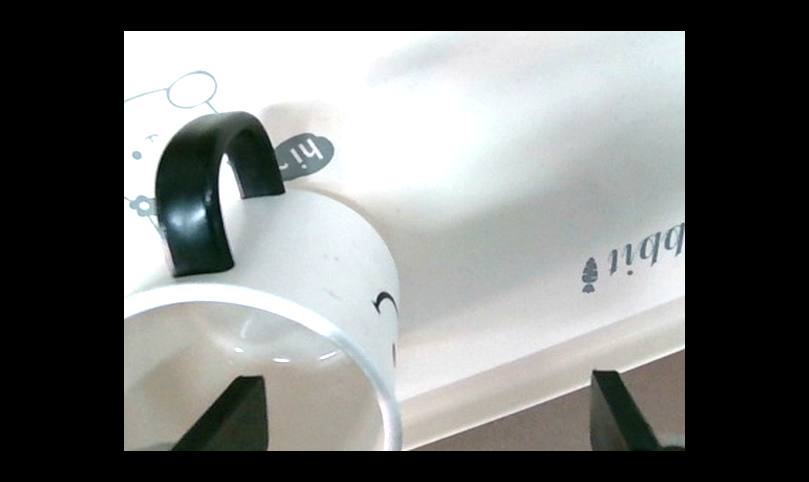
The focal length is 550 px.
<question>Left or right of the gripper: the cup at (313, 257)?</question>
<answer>left</answer>
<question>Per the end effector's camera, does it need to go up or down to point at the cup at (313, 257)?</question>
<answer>up</answer>
